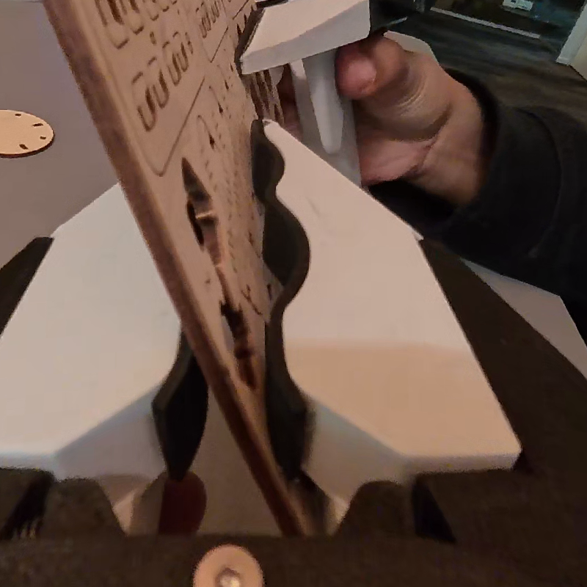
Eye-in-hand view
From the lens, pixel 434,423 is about 74 mm away.
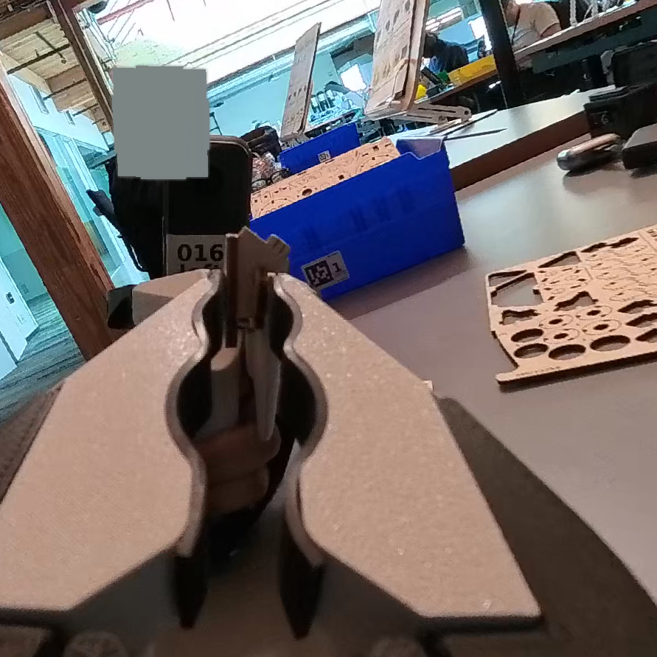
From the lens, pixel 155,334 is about 105 mm away.
